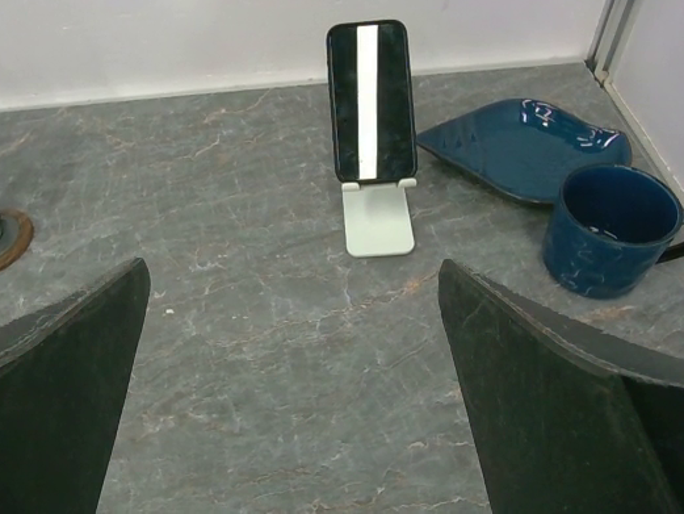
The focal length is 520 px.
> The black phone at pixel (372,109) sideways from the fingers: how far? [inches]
Approximately 2.8 in to the right.
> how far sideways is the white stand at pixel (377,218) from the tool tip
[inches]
3.3 in to the right or so.
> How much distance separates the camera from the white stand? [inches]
About 20.6 in from the camera.
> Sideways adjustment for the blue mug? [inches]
That's 11.4 in to the right.
